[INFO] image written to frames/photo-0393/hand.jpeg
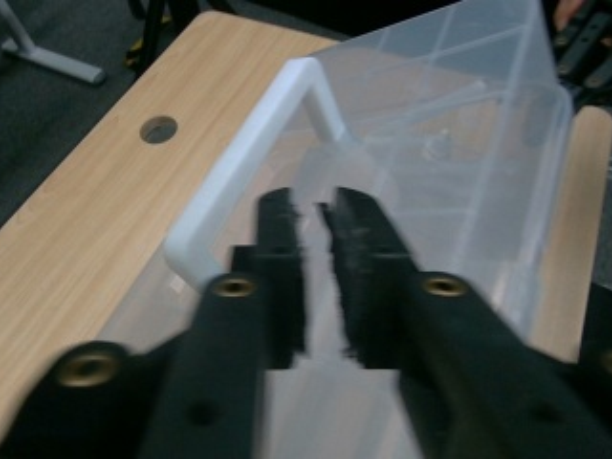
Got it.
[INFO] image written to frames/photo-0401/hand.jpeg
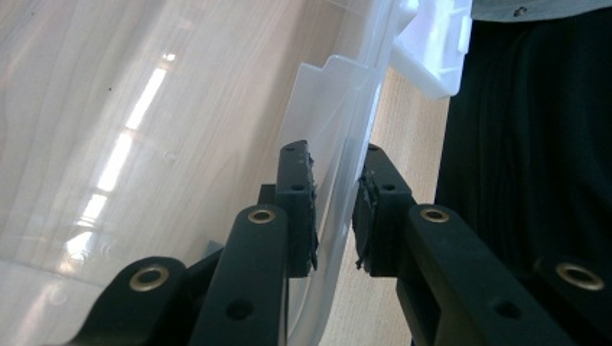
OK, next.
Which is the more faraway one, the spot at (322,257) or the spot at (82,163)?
The spot at (82,163).
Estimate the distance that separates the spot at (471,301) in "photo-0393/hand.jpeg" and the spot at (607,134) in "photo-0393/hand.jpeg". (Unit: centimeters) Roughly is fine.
It comes to 56 cm.
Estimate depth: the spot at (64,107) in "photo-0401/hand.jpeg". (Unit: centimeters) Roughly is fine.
The spot at (64,107) in "photo-0401/hand.jpeg" sits about 17 cm away.
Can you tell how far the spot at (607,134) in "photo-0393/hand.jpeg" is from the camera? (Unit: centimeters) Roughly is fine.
Maybe 51 cm.
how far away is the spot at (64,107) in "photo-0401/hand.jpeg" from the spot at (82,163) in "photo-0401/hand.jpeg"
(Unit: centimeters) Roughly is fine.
I'd say 3 cm.
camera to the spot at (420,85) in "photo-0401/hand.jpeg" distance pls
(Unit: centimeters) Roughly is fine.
Somewhere near 13 cm.
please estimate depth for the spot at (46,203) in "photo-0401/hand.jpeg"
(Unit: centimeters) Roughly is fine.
Maybe 15 cm.
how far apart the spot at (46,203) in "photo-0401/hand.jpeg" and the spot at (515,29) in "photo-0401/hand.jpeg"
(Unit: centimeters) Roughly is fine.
Best guess: 37 cm.
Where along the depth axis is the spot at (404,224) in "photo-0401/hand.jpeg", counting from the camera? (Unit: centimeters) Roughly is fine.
Somewhere near 8 cm.
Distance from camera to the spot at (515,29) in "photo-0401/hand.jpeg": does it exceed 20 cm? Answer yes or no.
yes
